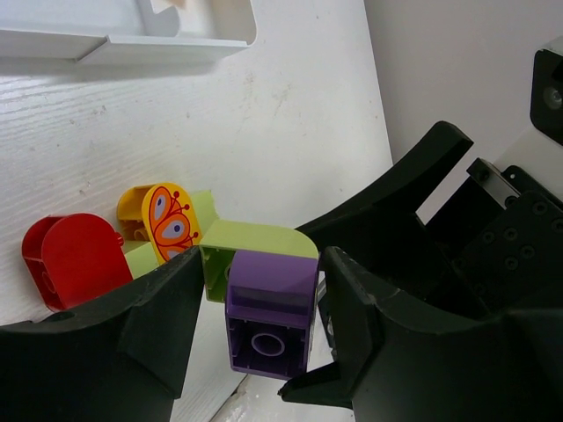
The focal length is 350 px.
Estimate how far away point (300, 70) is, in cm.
40.6
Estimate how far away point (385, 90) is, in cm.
63.6
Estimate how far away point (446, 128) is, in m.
0.172
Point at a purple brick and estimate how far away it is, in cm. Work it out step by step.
Pixel: (273, 287)
Edge pixels: (226, 310), (313, 320)
Size in pixels = √((313 - 226)² + (320 - 310)²) = 88 px
Actual size ≈ 3.2 cm
Distance = focal length · actual size / size in pixels = 350 · 3.2 / 88 = 12.7 cm
